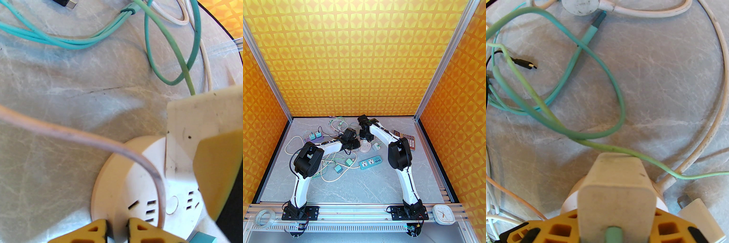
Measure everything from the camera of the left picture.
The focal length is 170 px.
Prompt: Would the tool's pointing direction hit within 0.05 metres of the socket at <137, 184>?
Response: yes

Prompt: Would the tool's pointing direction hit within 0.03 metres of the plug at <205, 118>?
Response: no

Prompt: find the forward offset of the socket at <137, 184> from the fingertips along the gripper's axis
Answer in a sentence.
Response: The approach depth from the fingertips to the socket at <137, 184> is about 0.8 centimetres.

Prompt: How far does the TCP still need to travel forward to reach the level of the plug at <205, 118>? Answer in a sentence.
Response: Counting only the direction the gripper points, the plug at <205, 118> is ahead of the jaw tips by 1.0 centimetres.

